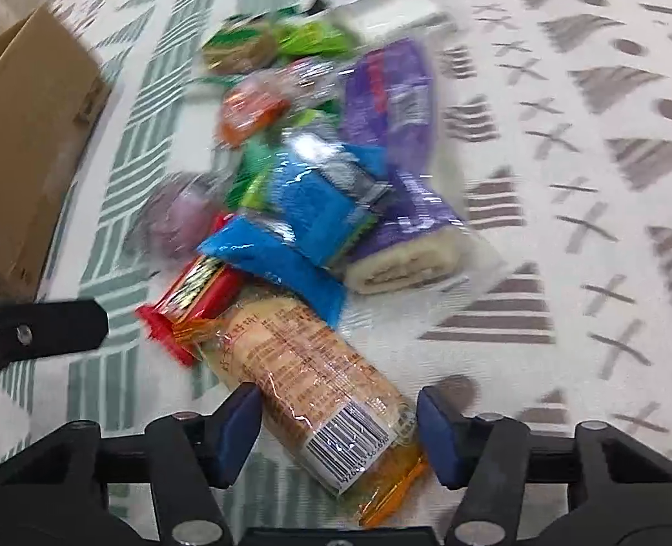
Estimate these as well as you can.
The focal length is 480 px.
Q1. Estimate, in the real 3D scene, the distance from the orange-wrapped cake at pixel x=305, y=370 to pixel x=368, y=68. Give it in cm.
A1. 13.9 cm.

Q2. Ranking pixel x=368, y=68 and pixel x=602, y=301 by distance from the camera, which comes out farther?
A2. Pixel x=368, y=68.

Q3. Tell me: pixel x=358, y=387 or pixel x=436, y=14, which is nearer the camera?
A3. Pixel x=358, y=387.

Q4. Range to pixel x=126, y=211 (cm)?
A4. 25.4 cm.

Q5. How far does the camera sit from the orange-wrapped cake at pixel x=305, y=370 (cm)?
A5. 13.9 cm.

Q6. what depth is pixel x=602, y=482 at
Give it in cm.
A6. 6.4 cm.

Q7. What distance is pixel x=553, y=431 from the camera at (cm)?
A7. 13.4 cm.

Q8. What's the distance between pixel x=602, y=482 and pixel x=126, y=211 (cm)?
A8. 25.9 cm.

